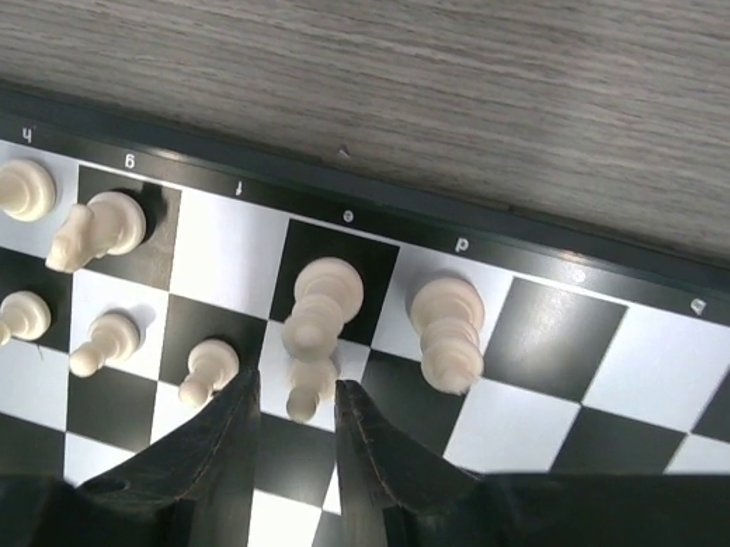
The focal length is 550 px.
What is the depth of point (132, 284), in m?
0.17
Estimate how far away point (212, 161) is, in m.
0.15
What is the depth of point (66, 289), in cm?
17.3
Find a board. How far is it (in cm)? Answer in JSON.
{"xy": [616, 345], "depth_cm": 15.0}
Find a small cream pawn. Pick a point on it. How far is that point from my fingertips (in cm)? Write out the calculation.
Where the fingertips would meet: pixel (295, 389), depth ≈ 14.9 cm
Small cream pawn: pixel (114, 334), depth ≈ 16.9 cm
Forward = object depth − fingertip depth = 16.9 − 14.9 = 2.0 cm
Right of the fingertips ≈ -5.6 cm
Down from the fingertips ≈ -1.5 cm
Total distance = √(forward² + right² + down²) = √(2.0² + (-5.6)² + (-1.5)²) = 6.1 cm
